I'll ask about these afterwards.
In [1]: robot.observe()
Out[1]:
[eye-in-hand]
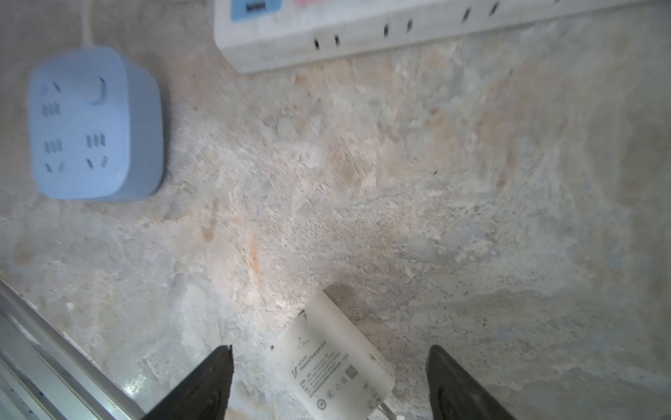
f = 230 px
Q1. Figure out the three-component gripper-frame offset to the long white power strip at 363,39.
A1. Move the gripper 2.2 cm right, 11.8 cm up and 11.9 cm forward.

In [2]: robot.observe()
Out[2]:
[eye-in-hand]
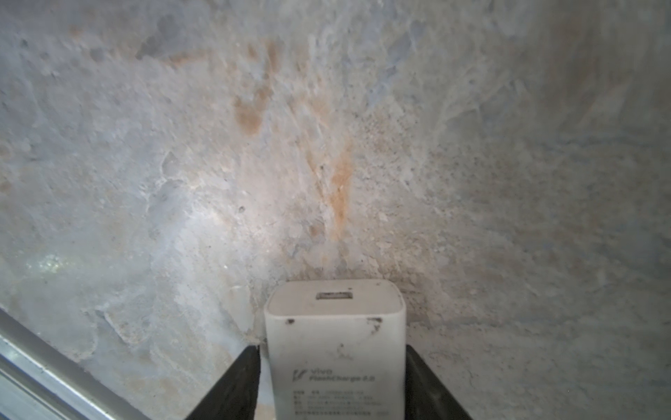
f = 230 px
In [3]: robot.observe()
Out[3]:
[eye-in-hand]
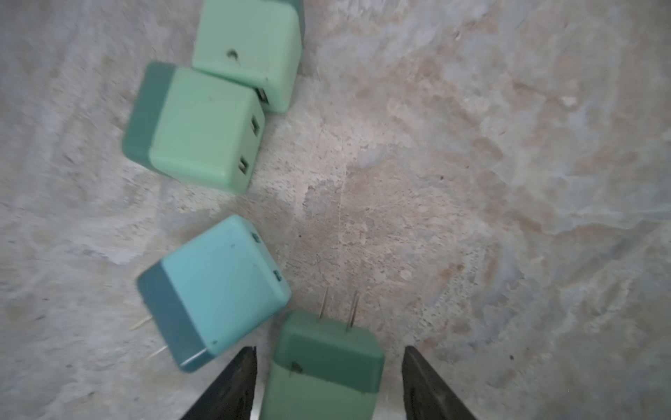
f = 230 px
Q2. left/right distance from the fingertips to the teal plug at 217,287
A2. 4.1 cm left to line up with the teal plug at 217,287.

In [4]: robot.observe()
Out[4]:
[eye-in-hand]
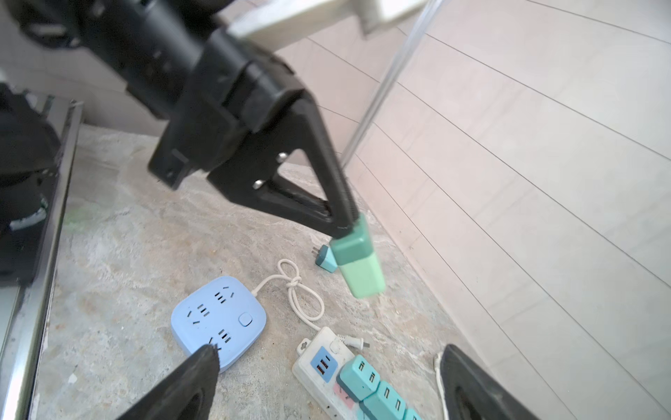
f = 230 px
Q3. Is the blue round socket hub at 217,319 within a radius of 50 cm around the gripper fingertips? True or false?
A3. true

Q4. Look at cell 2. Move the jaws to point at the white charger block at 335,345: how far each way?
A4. Adjust 0.2 cm right and 2.3 cm up.

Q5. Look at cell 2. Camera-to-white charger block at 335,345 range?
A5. Estimated at 7.4 cm.

